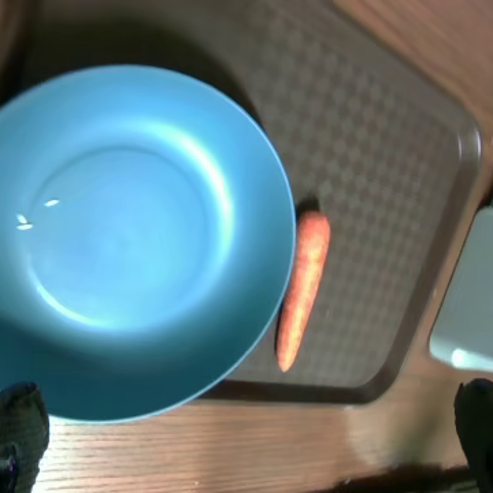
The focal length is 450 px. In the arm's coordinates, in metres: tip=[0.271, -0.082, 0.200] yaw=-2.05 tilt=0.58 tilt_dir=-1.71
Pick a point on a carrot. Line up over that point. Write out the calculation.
Carrot: at (314, 226)
Spot straight below the gripper: (65, 223)
Offset right in the picture ≈ 0.171 m
Offset up in the picture ≈ -0.016 m
Picture right, in the arm's axes = (cos(yaw), sin(yaw)) = (cos(-2.05), sin(-2.05)) = (-0.461, -0.887)
Picture up, in the arm's axes = (-sin(yaw), cos(yaw)) = (0.887, -0.461)
Move = offset right × picture right + offset up × picture up = 0.171 × (-0.461, -0.887) + (-0.016) × (0.887, -0.461) = (-0.093, -0.144) m
Target = tip + move = (0.271, -0.082) + (-0.093, -0.144) = (0.178, -0.226) m
Distance to move = √((-0.093)² + (-0.144)²) = 0.171 m
Lined up to begin with (within 0.02 m)? 0.171 ≥ 0.02, so no
